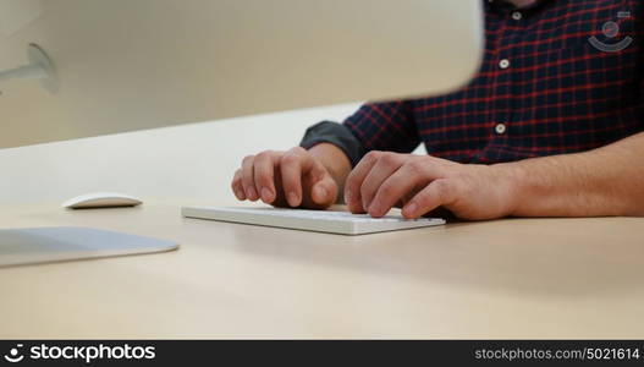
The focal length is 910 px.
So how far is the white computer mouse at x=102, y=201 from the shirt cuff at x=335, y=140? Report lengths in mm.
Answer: Somewhere around 341 mm.
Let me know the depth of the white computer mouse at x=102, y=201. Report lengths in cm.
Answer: The depth is 117.0 cm.
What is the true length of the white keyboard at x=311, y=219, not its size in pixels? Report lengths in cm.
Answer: I'd put the white keyboard at x=311, y=219 at 23.6 cm.
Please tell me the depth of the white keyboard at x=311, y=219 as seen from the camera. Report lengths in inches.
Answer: 32.1 in.
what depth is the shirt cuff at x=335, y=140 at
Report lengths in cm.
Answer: I'd estimate 130.1 cm.
